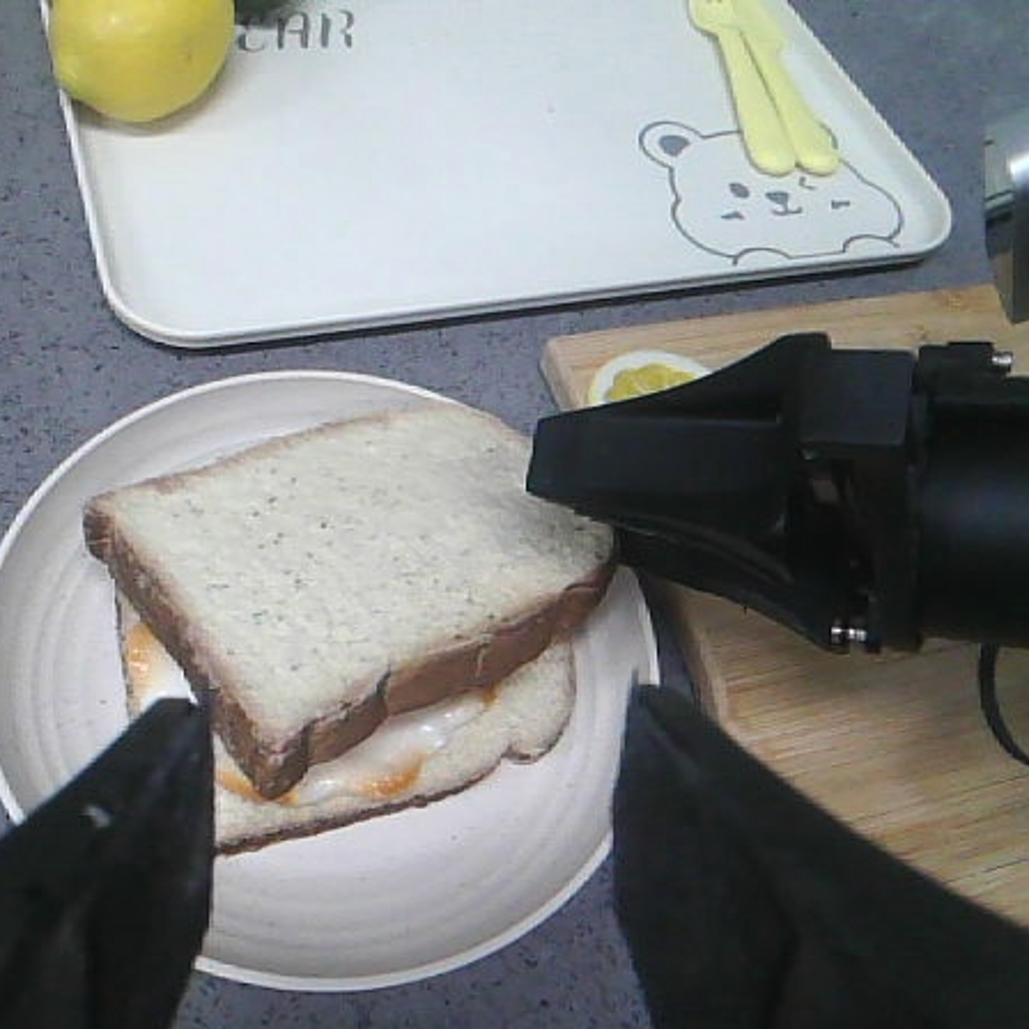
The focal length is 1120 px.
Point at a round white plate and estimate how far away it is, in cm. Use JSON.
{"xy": [361, 910], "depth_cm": 30.7}
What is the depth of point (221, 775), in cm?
30.0
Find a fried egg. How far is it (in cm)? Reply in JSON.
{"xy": [143, 667], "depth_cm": 31.5}
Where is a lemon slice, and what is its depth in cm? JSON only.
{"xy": [648, 370], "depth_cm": 41.8}
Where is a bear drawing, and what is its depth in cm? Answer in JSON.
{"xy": [756, 205], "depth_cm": 51.1}
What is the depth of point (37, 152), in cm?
46.3
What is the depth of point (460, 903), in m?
0.307
